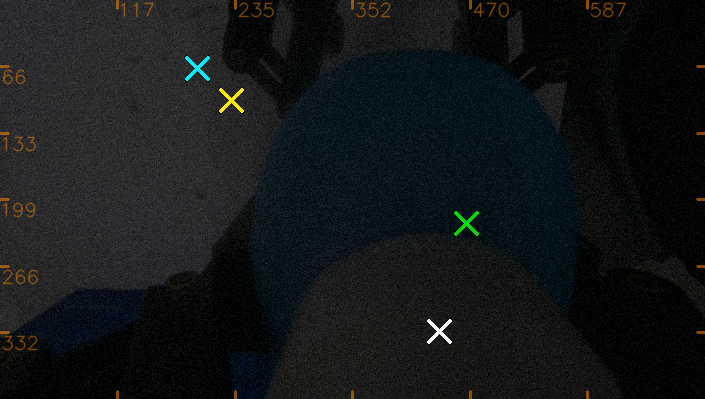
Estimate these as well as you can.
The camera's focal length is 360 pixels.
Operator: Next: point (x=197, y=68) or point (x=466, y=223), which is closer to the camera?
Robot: point (x=466, y=223)
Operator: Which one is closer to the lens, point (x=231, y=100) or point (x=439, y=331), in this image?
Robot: point (x=439, y=331)
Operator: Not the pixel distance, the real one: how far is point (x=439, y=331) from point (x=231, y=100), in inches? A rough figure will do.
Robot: 9
